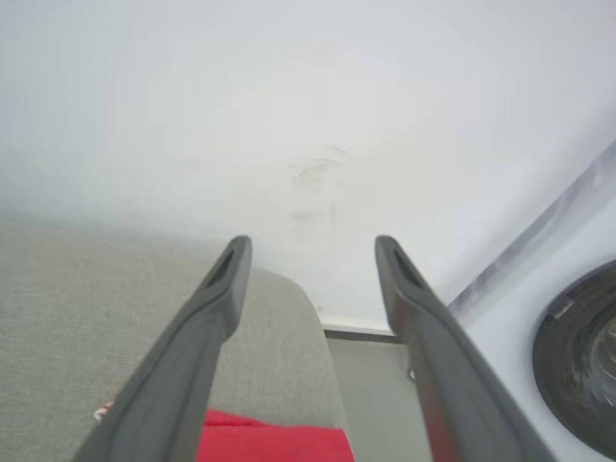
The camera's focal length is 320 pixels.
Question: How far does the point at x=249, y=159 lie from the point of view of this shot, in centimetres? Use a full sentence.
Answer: Measured from the camera, the point at x=249, y=159 is 48.2 cm away.

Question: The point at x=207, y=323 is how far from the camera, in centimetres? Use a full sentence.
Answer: From the viewpoint of this photo, the point at x=207, y=323 is 7.4 cm away.

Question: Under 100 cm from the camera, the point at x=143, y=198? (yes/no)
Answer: Yes

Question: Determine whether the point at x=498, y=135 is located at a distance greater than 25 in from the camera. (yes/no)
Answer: No

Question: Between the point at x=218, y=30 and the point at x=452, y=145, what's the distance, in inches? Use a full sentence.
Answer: The distance separating the point at x=218, y=30 and the point at x=452, y=145 is roughly 15.3 in.

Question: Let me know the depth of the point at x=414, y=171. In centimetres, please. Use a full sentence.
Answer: In this image, the depth of the point at x=414, y=171 is roughly 53.2 cm.

